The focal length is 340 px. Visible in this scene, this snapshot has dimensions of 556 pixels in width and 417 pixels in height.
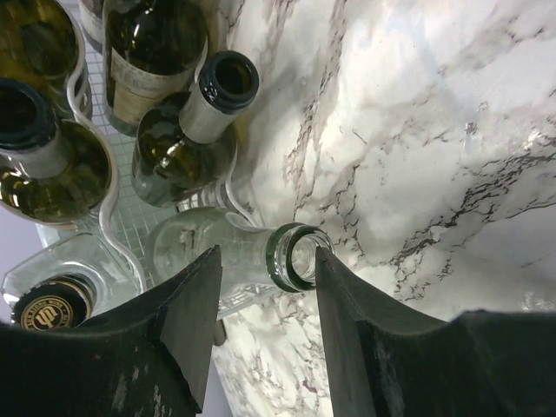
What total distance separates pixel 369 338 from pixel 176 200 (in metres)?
0.255

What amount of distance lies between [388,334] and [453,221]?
0.093 m

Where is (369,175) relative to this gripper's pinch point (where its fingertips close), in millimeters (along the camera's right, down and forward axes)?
(49, -37, 17)

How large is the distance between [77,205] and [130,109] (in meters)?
0.141

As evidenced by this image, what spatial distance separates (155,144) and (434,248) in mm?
190

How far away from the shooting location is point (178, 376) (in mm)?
84

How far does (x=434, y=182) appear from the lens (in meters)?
0.134

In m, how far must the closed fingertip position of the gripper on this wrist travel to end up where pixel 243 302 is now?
0.136

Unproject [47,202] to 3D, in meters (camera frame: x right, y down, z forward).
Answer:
(-0.147, -0.005, 0.212)

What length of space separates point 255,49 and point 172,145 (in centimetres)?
8.5

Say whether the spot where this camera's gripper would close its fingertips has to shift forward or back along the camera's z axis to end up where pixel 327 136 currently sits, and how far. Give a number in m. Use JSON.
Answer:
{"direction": "forward", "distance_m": 0.037}

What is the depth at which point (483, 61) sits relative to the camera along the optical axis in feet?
0.349

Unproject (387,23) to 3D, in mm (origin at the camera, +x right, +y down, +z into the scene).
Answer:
(42, -74, 133)

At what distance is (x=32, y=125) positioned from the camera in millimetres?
135

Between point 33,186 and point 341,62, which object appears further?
point 33,186

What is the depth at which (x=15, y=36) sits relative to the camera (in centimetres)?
20.2

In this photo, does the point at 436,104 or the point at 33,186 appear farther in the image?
the point at 33,186

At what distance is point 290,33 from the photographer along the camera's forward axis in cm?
19.0

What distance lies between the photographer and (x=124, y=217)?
399 mm

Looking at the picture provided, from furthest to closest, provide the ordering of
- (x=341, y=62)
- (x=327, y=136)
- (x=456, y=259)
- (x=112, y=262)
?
(x=112, y=262), (x=327, y=136), (x=341, y=62), (x=456, y=259)

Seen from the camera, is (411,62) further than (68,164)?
No

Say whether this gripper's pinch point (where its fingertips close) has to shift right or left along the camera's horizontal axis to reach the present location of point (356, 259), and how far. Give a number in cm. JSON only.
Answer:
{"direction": "right", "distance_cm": 4.9}

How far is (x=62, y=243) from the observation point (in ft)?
0.720

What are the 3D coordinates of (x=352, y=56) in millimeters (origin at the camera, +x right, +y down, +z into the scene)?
(33, -70, 154)

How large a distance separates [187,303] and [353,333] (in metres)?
0.045

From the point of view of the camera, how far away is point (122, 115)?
0.350 m

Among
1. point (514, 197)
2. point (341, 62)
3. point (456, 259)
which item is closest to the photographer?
point (514, 197)
